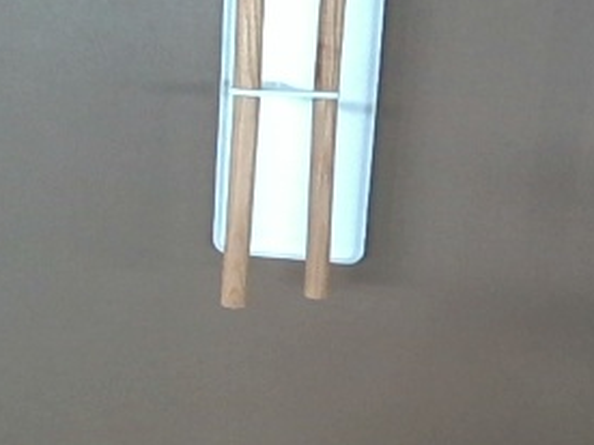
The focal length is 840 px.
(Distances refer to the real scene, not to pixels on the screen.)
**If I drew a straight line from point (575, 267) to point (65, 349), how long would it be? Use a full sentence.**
Point (65, 349) lies at a distance from point (575, 267) of about 37.1 cm.

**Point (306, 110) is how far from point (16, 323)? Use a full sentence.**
Measured in 3D, the distance from point (16, 323) to point (306, 110) is 26.7 cm.

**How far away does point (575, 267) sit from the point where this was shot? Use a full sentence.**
Point (575, 267) lies at roughly 57.4 cm from the camera.

